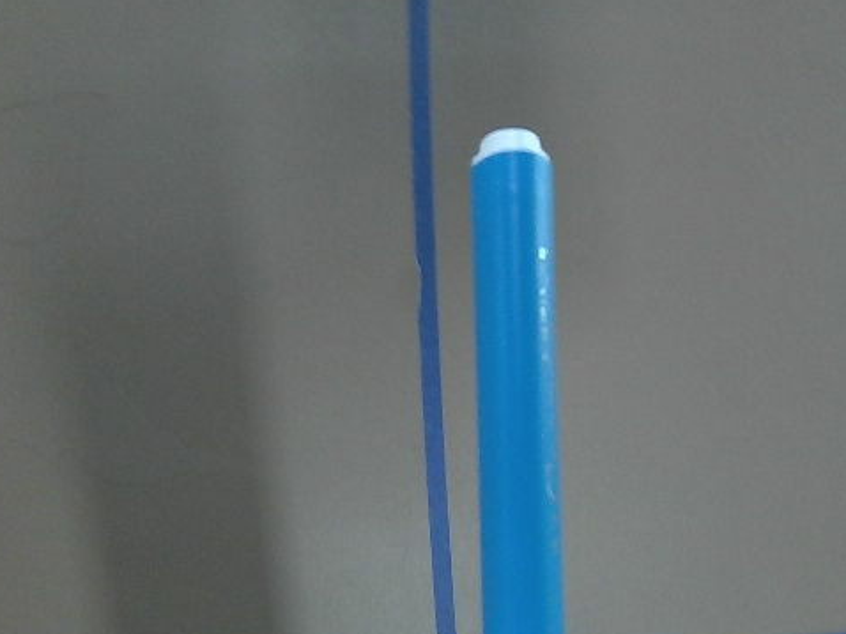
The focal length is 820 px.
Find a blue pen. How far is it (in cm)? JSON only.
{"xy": [514, 183], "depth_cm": 14.3}
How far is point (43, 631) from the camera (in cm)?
42.2
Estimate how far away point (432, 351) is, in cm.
41.8
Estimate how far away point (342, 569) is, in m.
0.425
